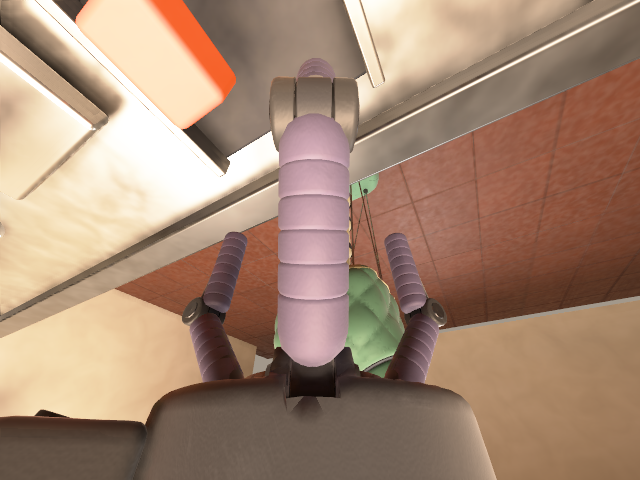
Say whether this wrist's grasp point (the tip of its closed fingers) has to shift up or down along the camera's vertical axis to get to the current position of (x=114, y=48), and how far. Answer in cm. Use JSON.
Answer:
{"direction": "up", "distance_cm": 7.3}

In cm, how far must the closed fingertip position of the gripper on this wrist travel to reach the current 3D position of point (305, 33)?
13.2

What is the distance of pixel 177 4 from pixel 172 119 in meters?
0.055

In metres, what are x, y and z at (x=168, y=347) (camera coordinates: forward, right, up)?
(3.027, -1.911, -1.356)

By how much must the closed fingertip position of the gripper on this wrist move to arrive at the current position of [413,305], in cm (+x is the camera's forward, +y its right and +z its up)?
(-1.3, 4.8, -5.3)

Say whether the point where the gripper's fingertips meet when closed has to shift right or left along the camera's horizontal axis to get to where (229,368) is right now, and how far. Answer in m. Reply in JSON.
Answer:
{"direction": "left", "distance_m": 0.032}

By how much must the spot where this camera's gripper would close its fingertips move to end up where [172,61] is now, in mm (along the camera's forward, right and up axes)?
(-10, -72, 70)

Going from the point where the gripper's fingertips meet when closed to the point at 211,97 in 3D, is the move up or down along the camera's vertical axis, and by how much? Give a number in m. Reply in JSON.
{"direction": "up", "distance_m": 0.059}

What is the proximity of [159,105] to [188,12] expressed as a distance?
0.168 ft

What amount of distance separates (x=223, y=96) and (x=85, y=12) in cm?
6.2

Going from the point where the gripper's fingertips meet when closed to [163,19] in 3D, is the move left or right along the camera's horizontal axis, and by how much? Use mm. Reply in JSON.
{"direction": "left", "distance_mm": 70}

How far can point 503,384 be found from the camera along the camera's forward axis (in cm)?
313.3

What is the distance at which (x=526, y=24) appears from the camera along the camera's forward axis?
0.642 ft

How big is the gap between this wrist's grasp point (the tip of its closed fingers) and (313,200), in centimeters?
9.2

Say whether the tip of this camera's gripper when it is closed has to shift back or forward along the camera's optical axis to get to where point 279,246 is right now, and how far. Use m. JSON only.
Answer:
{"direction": "back", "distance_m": 0.087}

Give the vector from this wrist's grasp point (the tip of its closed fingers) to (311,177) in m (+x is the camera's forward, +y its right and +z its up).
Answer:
(-0.091, 0.001, -0.010)

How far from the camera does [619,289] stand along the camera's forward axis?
9.058 ft

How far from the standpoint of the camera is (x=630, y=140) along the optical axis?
140.4cm

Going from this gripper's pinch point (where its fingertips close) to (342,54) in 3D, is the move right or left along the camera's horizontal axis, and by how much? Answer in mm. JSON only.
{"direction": "right", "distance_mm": 19}

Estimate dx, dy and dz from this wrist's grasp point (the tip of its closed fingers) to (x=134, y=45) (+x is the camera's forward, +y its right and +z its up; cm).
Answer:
(-1.5, -8.8, 7.4)
